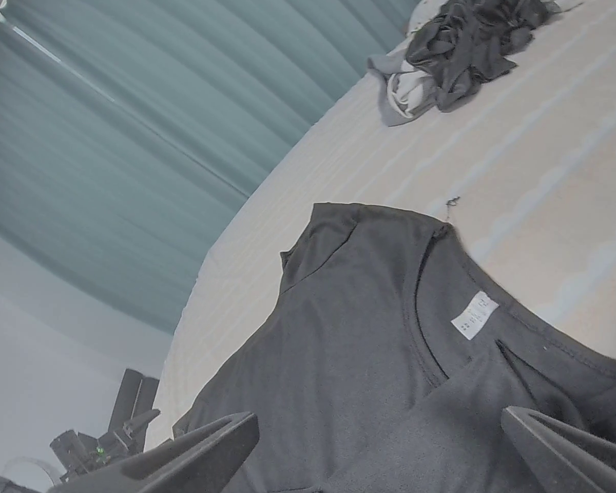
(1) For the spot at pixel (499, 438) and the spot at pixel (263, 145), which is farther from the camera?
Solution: the spot at pixel (263, 145)
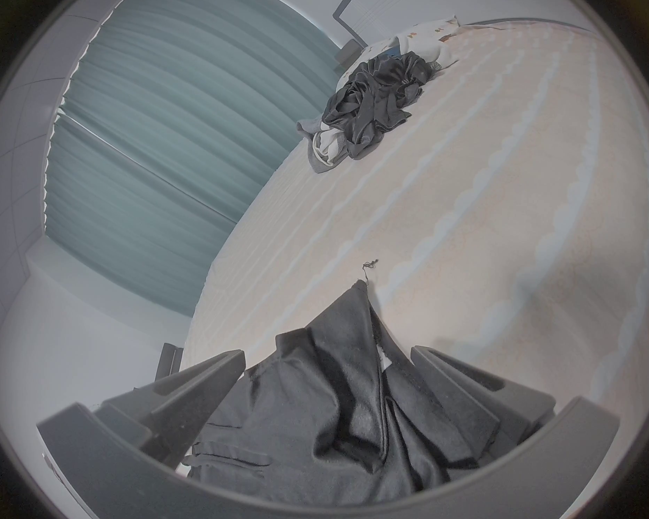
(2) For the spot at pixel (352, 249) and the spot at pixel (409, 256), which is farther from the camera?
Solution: the spot at pixel (352, 249)
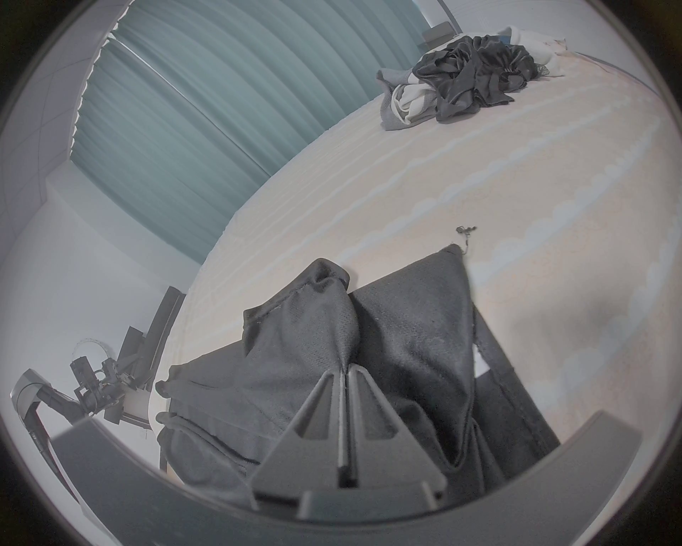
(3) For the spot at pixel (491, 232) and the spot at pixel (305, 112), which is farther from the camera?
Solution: the spot at pixel (305, 112)
